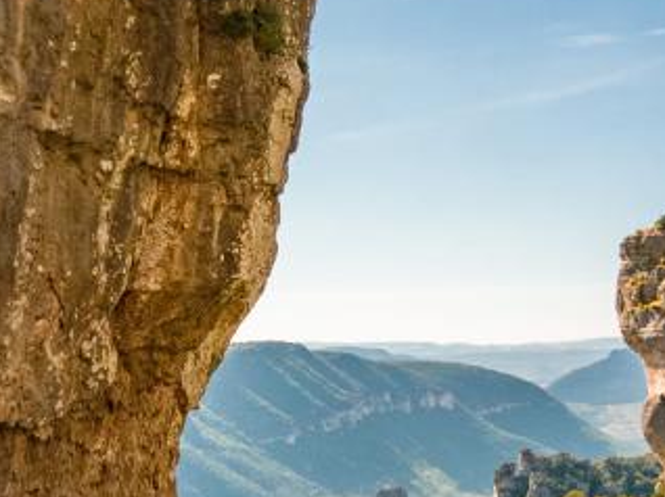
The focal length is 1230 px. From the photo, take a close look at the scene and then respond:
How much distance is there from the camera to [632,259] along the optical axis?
27538 millimetres

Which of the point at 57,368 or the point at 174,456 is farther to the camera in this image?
the point at 174,456

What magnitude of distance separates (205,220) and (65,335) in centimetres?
214

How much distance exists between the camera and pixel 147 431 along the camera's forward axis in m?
14.0

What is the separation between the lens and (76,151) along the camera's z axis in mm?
11752

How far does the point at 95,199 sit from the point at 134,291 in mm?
1420

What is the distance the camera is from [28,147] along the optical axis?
11.2 m

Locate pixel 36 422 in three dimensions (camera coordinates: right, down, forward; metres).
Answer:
(-2.78, 1.65, 11.78)

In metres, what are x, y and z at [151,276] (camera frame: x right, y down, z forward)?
(-1.88, 0.30, 13.07)

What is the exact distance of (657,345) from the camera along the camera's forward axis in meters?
25.9

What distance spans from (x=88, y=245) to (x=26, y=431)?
1852 mm

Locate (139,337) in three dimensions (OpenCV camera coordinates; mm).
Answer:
(-2078, 966, 13475)

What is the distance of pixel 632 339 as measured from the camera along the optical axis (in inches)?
1050

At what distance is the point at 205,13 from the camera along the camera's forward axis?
505 inches

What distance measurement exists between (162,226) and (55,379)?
6.67ft

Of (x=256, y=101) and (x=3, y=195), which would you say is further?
(x=256, y=101)

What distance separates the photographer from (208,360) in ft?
49.2

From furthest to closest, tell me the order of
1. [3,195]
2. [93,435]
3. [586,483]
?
[586,483] → [93,435] → [3,195]

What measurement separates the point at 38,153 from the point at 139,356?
315cm

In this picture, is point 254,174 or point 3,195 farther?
point 254,174

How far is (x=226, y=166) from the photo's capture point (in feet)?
43.9

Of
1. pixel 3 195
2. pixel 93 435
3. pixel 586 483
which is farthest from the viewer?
pixel 586 483

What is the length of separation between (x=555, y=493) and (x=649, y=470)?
24.5ft
